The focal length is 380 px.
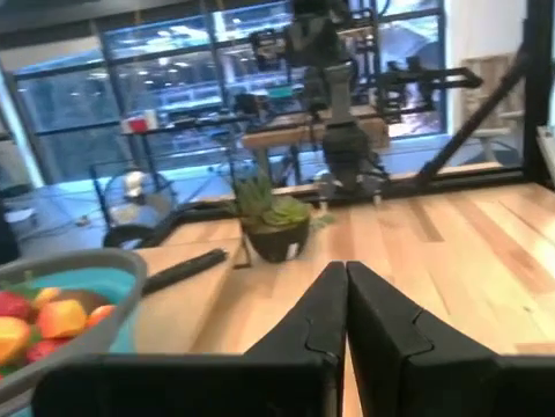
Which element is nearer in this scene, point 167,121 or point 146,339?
point 146,339

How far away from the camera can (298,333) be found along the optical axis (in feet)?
0.21

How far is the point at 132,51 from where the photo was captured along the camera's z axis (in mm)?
4490

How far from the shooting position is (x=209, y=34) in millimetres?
4307

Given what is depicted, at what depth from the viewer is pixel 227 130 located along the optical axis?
14.070 ft

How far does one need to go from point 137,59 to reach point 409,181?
14.872 ft

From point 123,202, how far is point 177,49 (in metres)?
2.14

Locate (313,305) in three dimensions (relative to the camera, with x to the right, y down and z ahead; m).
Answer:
(0.007, 0.019, 0.074)

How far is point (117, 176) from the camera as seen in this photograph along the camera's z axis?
3339mm

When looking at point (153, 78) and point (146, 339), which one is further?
point (153, 78)

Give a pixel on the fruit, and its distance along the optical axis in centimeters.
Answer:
[7,324], 27.1 centimeters

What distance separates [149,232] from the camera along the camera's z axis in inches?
28.11

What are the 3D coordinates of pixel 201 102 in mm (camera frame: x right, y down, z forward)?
(-880, -1247, 4537)

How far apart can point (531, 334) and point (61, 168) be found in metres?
5.57

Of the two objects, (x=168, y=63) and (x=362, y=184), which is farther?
(x=168, y=63)

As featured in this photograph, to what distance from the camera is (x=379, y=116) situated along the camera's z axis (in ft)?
6.64

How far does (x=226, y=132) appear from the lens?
432.9 centimetres

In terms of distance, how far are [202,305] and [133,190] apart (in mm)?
3049
